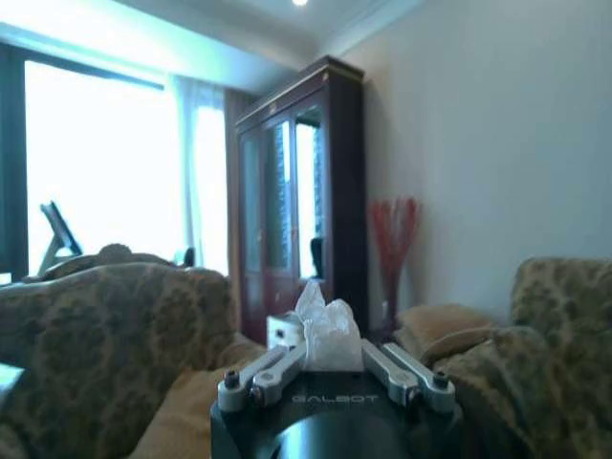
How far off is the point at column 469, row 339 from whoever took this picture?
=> About 1.53 m
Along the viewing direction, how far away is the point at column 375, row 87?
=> About 2.56 m
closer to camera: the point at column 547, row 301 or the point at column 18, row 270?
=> The point at column 547, row 301
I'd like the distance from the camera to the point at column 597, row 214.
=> About 1.51 m
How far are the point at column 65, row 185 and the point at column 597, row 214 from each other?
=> About 4.02 m
